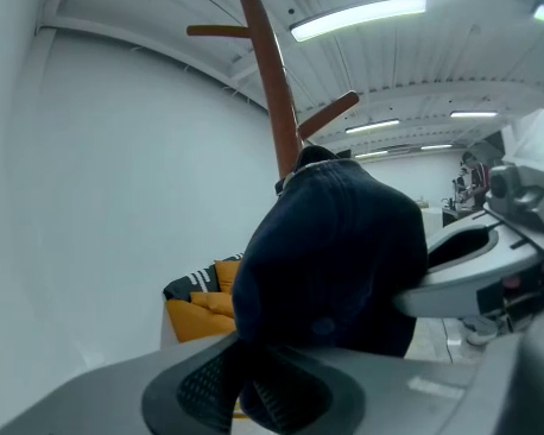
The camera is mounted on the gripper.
- deeper object, the surface at (245,193) vs the surface at (200,301): surface at (245,193)
- distance camera to the surface at (369,146) (cm): 556
- camera range to the surface at (201,332) (cm): 89
- range to the surface at (183,130) (cm): 150
- the surface at (368,106) depth value (cm): 320
- depth reading for the surface at (182,178) (cm): 144
